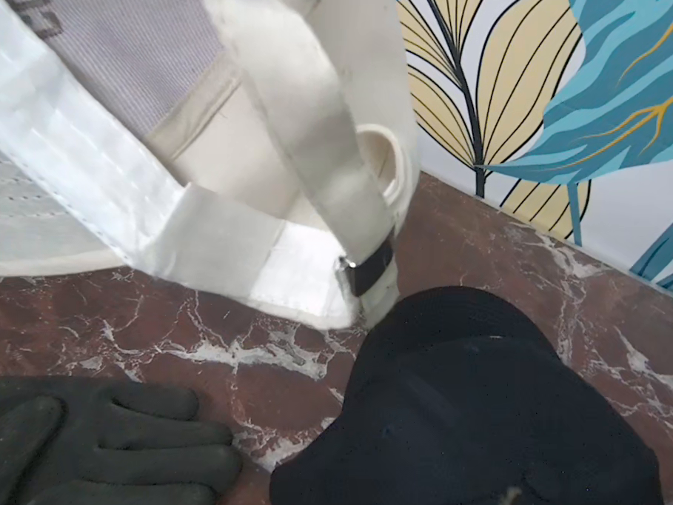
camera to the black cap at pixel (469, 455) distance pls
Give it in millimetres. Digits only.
209
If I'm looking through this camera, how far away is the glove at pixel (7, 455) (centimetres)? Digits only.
27.3
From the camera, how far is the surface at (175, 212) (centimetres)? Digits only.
15.7
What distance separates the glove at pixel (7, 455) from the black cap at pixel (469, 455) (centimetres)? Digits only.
24.7
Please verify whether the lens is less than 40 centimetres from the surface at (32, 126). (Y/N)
Y
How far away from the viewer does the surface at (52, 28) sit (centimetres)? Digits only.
14.7
